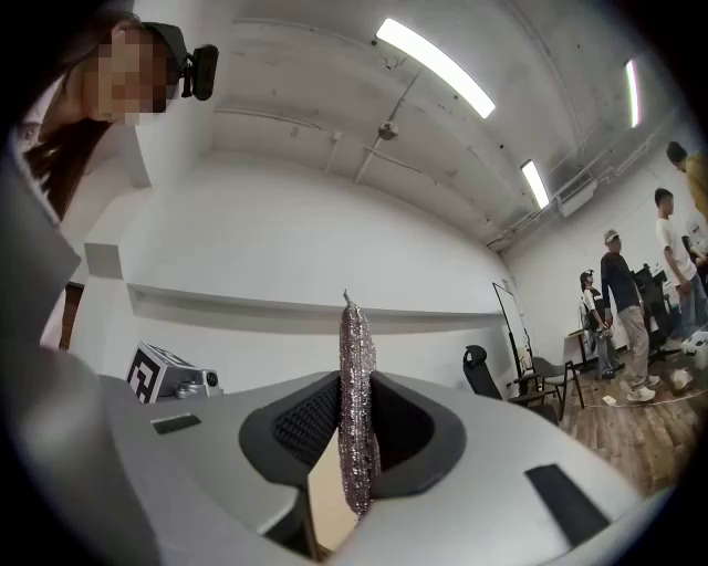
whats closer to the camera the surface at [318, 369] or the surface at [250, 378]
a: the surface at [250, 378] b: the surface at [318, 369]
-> a
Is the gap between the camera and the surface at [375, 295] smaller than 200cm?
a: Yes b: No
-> a
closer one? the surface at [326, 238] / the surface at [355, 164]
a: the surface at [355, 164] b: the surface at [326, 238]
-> b
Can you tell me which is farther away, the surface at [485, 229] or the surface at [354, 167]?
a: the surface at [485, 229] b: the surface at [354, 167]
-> a
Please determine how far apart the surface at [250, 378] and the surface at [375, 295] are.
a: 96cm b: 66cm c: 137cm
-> a
